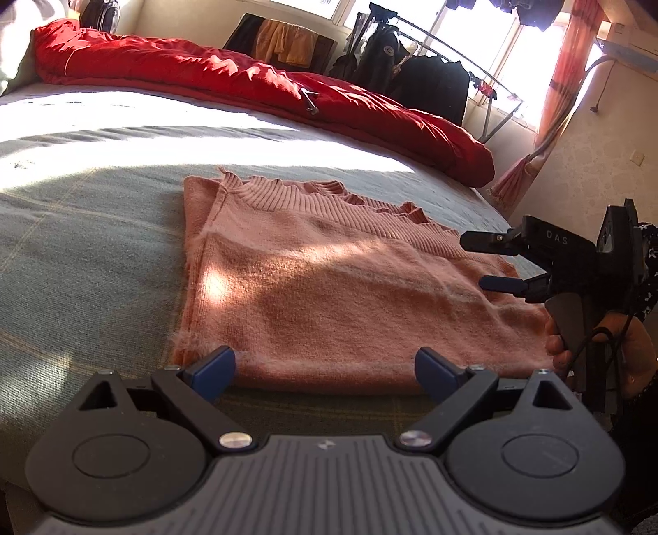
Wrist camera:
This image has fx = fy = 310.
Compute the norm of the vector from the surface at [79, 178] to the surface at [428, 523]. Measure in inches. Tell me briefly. Around 15.2 inches.
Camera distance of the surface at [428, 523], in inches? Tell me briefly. Roughly 1.4 inches from the viewpoint.
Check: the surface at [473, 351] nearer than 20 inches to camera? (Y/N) Y
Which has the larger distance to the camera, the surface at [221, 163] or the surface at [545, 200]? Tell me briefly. That's the surface at [545, 200].
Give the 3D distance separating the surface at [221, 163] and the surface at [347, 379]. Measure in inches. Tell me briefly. Roughly 13.4 inches in a straight line.
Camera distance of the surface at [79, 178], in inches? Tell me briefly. I'd say 9.5 inches.
